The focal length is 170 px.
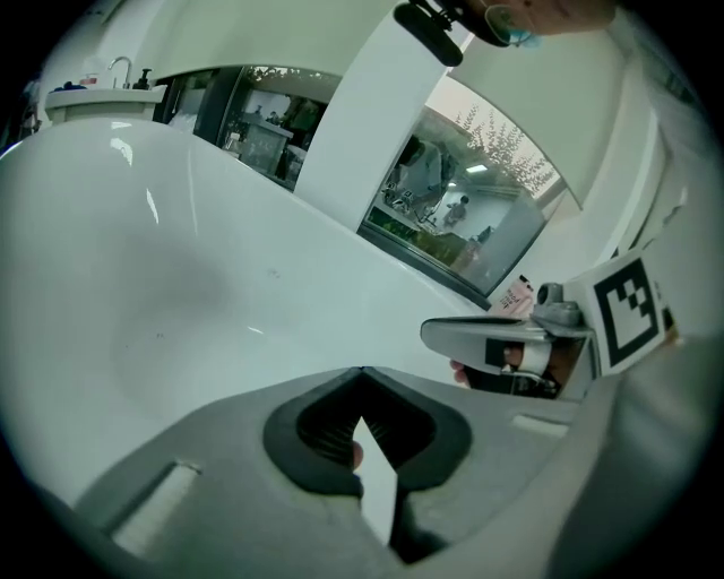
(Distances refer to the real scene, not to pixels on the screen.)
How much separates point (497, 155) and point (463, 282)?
2.213 ft

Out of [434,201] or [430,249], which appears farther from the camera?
[430,249]

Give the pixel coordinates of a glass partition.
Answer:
[453, 227]

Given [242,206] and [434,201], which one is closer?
[242,206]

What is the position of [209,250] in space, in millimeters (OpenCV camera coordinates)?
(-455, -111, 404)

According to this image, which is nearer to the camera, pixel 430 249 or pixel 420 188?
pixel 420 188

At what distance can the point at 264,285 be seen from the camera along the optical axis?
457 millimetres

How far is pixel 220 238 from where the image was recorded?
39.6cm

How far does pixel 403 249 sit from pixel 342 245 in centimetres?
42.5

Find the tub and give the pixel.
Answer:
[171, 295]

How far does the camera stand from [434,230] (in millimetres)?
831

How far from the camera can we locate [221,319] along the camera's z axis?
0.45m

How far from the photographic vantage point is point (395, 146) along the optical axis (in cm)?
33.1

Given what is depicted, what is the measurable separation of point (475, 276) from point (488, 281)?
0.284 feet

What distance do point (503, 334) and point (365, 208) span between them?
16.25 inches

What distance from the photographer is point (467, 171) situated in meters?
0.65

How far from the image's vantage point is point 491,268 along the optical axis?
0.85m

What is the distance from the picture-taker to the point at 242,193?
13.95 inches

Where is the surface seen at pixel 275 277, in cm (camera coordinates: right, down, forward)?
(-24.4, -2.8, 44.8)
